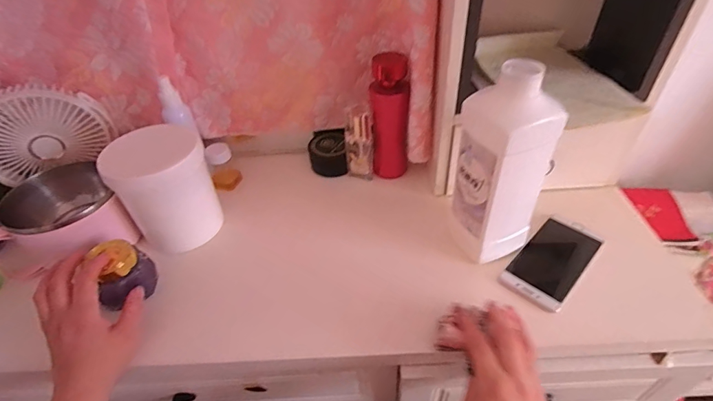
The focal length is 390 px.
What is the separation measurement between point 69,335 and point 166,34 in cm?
38.0

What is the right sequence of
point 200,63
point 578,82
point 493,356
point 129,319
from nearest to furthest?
point 493,356 < point 129,319 < point 578,82 < point 200,63

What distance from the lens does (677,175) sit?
2.591 ft

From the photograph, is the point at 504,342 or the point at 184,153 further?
the point at 184,153

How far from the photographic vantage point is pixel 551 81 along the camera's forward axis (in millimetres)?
485

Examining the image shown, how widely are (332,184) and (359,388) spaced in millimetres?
292

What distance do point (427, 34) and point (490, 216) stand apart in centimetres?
23.1

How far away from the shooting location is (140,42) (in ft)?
1.70

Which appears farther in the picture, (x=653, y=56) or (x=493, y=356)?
(x=653, y=56)

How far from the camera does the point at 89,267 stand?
42.5 centimetres

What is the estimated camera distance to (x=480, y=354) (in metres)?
0.37

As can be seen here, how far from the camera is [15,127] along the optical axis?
52.2 cm

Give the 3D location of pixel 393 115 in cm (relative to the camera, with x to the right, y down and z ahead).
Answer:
(5.3, -12.1, 55.8)

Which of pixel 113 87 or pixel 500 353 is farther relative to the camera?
pixel 113 87

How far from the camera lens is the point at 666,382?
446 millimetres

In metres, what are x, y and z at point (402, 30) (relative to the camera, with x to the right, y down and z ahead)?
(0.062, -0.231, 0.531)

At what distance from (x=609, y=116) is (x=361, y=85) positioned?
33.0 centimetres

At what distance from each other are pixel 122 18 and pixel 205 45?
0.327ft

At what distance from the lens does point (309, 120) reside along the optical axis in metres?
0.63

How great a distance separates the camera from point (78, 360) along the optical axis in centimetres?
38.1

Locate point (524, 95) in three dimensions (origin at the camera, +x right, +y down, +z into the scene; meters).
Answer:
(0.154, -0.096, 0.357)

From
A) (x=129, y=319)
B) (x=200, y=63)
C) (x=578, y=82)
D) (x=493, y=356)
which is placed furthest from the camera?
(x=200, y=63)

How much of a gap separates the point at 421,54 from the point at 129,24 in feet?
1.23
